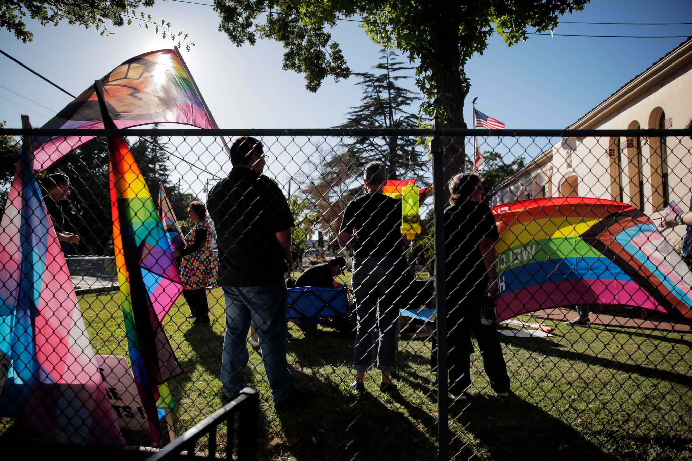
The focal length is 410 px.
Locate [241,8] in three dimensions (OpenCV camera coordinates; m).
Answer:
(-3.31, -7.00, 13.08)

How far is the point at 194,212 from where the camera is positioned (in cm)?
523

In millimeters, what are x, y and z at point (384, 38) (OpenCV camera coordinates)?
(688, -3473, 7504)

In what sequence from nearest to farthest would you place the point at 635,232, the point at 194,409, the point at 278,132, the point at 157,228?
the point at 278,132
the point at 157,228
the point at 194,409
the point at 635,232

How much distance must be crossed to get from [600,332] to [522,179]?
2366 cm

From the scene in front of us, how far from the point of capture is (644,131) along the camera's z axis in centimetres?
210

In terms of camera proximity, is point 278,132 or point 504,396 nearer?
point 278,132

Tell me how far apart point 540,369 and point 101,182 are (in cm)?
3236

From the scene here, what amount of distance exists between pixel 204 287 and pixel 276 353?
2.81 meters

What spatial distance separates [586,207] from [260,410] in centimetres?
349

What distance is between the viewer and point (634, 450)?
2334 mm

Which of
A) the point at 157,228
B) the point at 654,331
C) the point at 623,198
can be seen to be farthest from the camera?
the point at 623,198

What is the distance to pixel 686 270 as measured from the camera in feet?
12.6

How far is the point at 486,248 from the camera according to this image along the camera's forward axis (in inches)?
122

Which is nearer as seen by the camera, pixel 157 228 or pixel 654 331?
pixel 157 228

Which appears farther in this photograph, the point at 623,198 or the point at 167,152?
the point at 623,198

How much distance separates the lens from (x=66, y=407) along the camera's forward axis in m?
2.29

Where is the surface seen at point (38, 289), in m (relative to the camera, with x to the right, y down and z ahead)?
(-1.75, 0.34, 2.37)

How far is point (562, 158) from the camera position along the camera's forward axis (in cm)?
1961

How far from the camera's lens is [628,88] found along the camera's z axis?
13.2 metres

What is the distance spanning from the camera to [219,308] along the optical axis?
284 inches

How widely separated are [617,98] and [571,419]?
49.0 ft

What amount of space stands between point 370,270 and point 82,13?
11193 mm
